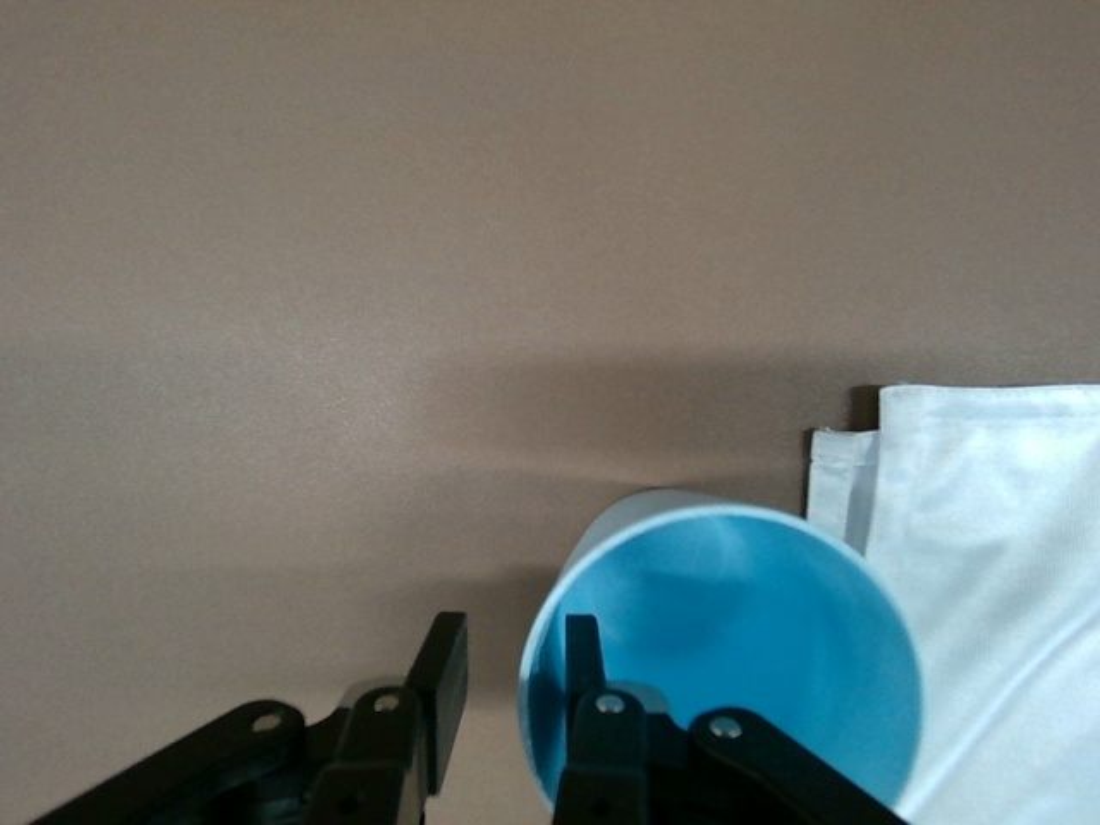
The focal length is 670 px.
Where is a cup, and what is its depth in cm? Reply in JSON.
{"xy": [727, 605], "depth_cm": 20.0}
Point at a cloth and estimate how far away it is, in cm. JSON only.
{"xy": [968, 502], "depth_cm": 20.1}
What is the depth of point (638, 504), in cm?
18.1
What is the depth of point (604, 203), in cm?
20.4
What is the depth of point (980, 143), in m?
0.203
